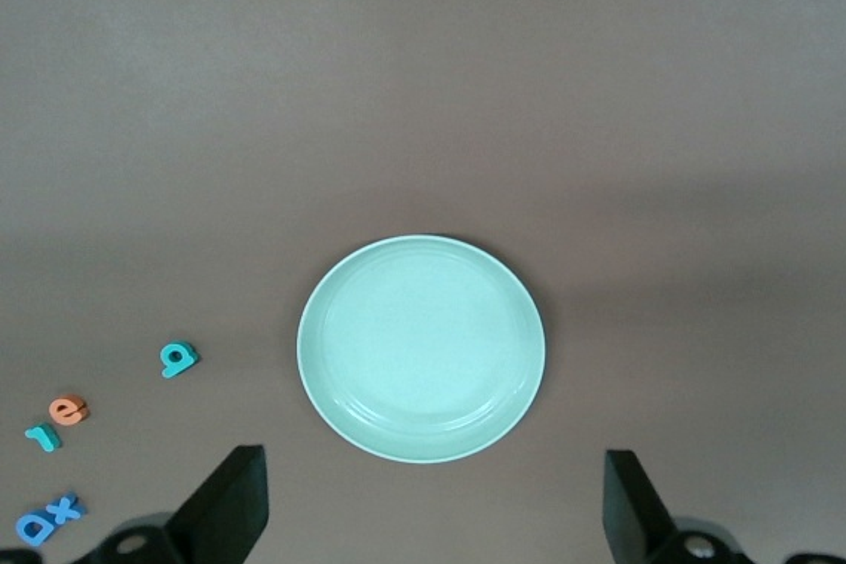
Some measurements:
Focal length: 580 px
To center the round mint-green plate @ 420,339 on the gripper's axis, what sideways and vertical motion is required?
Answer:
left by 3.4 centimeters and down by 4.8 centimeters
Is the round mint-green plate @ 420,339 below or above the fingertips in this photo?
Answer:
above
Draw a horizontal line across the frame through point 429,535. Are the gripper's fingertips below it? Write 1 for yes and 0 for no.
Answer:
0
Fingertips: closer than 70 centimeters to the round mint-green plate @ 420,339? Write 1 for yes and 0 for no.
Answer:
1
